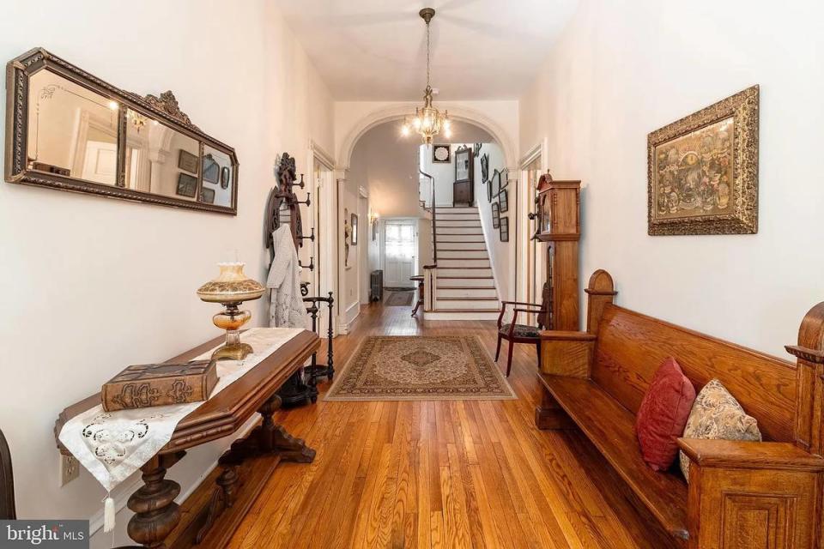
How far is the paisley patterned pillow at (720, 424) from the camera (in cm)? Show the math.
Endpoints: (679, 463), (757, 421)
Physical size: about 32.3 cm
Apparent size = sqrt((757 - 679)^2 + (463 - 421)^2) = 89 px
Focal length: about 380 px
Distance = focal length * physical size / apparent size = 380 * 32.3 / 89 = 137.9 cm
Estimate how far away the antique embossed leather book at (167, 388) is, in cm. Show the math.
Endpoints: (101, 391), (218, 378)
Physical size: about 36.6 cm
Apparent size = sqrt((218 - 101)^2 + (391 - 378)^2) = 118 px
Distance = focal length * physical size / apparent size = 380 * 36.6 / 118 = 117.9 cm
